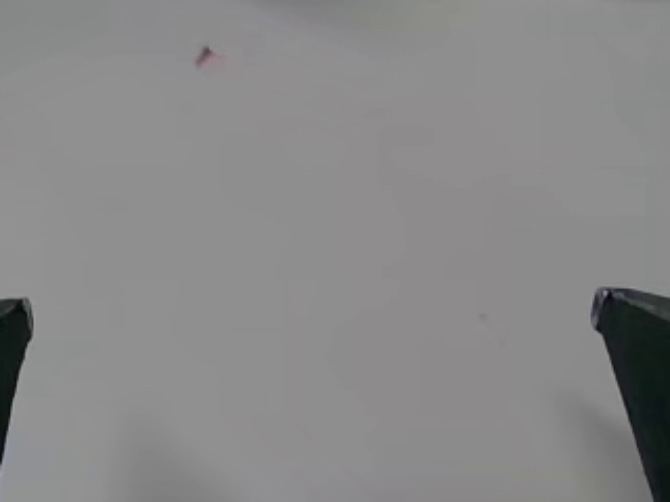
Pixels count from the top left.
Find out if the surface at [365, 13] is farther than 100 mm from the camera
yes
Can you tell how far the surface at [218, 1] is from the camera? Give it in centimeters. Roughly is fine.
I'd say 23 cm.
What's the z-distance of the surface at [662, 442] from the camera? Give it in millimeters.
Looks like 93 mm.
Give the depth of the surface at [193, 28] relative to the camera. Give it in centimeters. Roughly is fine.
Maybe 22 cm.
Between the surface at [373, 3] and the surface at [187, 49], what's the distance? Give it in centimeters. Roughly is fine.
Estimated: 5 cm.
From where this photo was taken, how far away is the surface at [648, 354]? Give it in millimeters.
Somewhere near 96 mm.
